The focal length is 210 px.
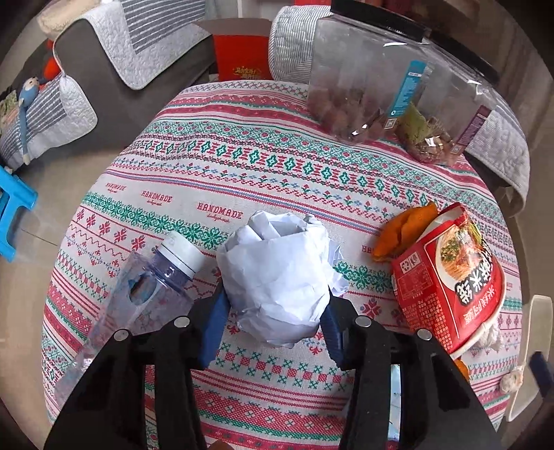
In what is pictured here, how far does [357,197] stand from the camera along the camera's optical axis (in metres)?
0.179

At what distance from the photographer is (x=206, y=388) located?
114 millimetres

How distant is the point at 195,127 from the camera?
219mm

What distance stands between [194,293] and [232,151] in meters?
0.138

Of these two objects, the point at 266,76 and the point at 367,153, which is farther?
the point at 266,76

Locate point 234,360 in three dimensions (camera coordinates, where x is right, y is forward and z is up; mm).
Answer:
(-26, 125, -90)

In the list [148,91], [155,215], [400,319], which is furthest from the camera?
[148,91]

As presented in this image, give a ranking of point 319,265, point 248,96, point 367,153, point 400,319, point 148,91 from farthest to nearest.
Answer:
point 148,91
point 248,96
point 367,153
point 400,319
point 319,265

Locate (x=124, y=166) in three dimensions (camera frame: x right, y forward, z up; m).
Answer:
(-0.180, 0.206, 0.076)

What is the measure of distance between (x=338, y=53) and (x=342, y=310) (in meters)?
0.201

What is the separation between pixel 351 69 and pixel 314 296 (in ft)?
0.608

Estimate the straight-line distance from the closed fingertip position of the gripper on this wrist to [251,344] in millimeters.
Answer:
47

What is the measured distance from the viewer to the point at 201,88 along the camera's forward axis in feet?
0.882

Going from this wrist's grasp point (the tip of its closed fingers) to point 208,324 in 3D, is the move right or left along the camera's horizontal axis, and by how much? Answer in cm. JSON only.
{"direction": "left", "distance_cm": 2.5}

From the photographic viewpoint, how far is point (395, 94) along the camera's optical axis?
15.3cm

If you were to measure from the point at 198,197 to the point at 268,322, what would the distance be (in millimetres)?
130

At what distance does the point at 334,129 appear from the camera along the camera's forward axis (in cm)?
20.6

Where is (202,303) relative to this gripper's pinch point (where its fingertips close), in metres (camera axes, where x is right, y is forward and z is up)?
(-0.032, -0.041, 0.001)

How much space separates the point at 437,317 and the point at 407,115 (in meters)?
0.217

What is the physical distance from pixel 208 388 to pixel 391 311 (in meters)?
0.147

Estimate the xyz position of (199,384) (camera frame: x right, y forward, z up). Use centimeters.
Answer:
(-5.2, 11.5, -11.0)

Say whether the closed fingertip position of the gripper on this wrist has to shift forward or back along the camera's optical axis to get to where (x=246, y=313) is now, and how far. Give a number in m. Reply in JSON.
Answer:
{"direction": "back", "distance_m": 0.040}

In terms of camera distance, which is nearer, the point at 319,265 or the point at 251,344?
the point at 319,265

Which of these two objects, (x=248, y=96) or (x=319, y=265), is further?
(x=248, y=96)

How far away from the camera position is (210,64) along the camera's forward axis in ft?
2.537

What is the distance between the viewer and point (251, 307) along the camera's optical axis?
0.286ft

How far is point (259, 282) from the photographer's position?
85mm
